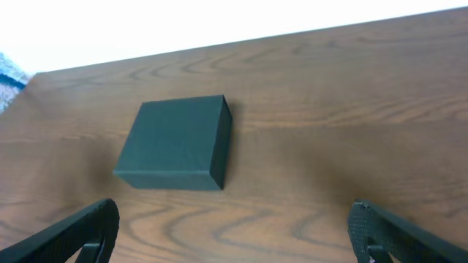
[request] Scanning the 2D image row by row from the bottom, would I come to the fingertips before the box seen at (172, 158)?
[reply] yes
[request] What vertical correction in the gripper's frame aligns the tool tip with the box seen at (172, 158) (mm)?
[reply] 157 down
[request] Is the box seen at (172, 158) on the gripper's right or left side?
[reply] left
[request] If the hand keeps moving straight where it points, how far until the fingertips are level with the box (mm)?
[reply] 304
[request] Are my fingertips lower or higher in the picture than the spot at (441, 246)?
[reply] higher
